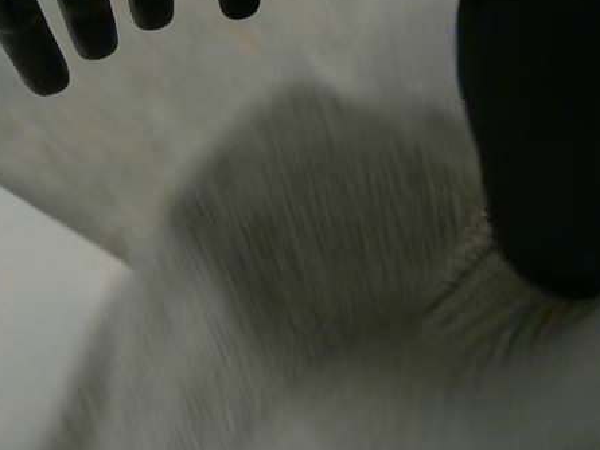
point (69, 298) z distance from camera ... 456 millimeters.
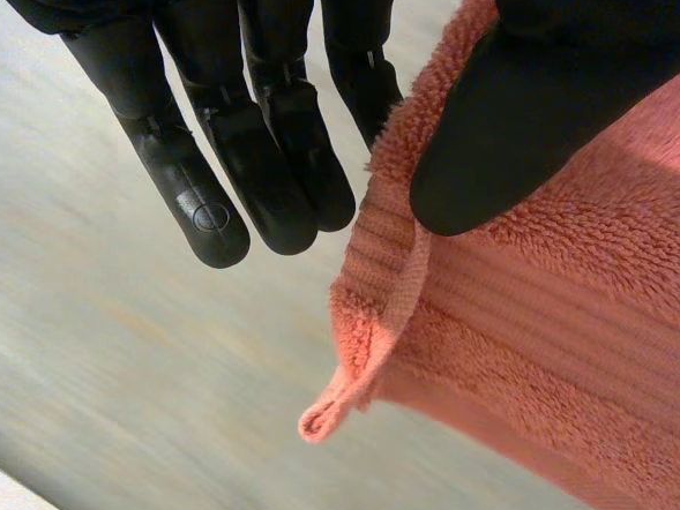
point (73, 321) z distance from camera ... 545 millimeters.
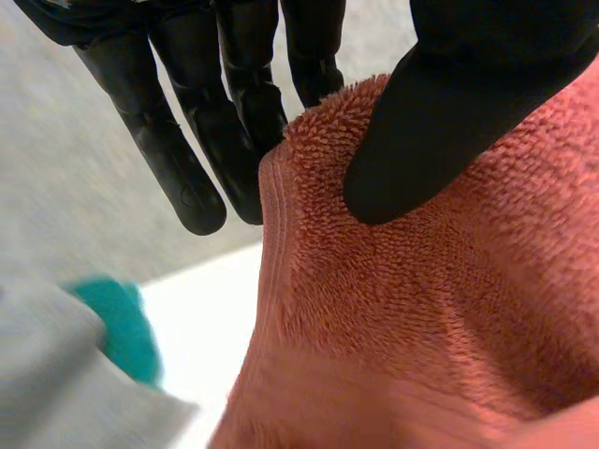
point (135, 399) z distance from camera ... 286 millimeters.
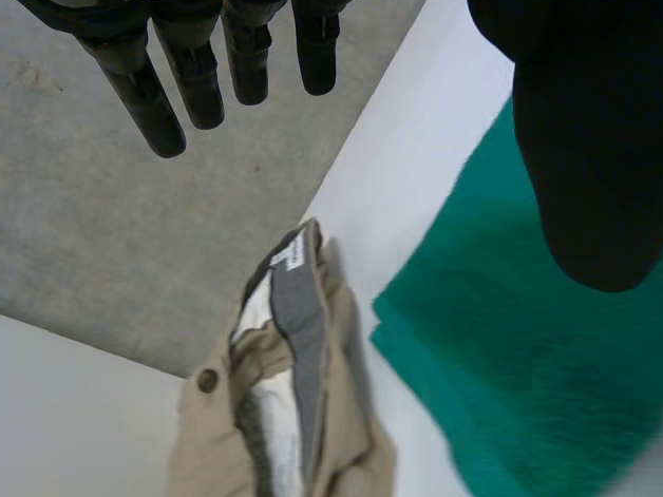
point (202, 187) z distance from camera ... 624 millimeters.
